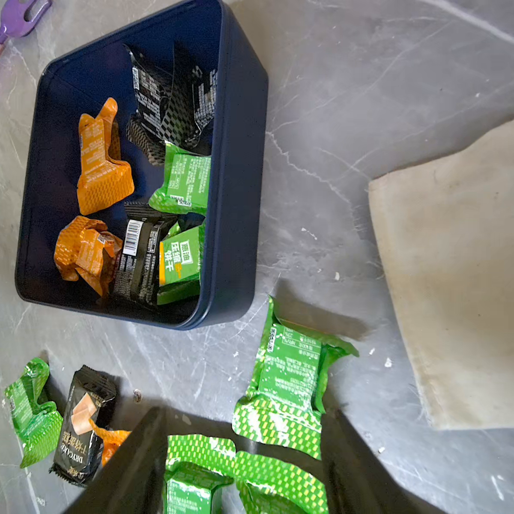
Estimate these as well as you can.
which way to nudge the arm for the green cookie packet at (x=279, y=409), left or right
right
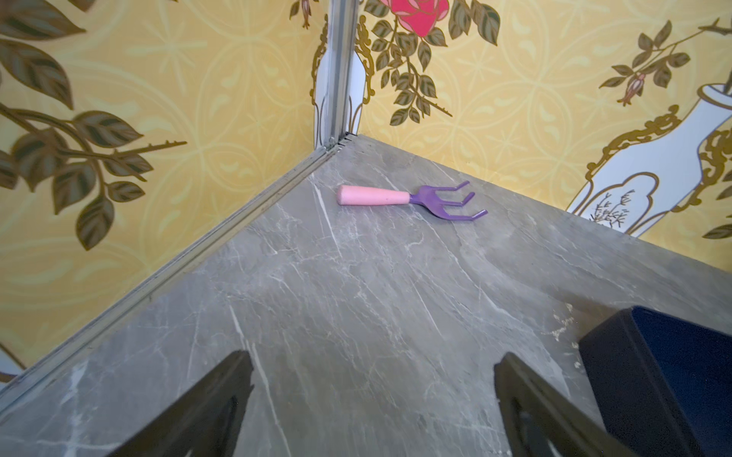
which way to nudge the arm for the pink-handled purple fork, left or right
left
